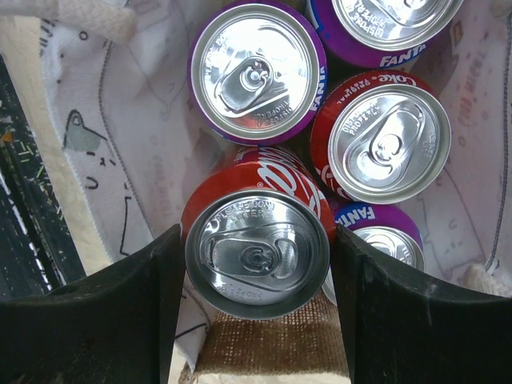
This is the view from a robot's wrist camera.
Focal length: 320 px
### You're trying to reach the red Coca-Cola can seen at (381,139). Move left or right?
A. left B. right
B

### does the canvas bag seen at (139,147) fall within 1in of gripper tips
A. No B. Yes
A

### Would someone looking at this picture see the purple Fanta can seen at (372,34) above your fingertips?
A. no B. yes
B

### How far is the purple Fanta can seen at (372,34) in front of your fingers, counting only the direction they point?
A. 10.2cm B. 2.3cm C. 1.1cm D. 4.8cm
D

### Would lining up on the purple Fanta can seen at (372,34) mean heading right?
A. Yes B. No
A

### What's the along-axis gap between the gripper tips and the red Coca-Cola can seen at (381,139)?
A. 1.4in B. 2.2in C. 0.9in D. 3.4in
C

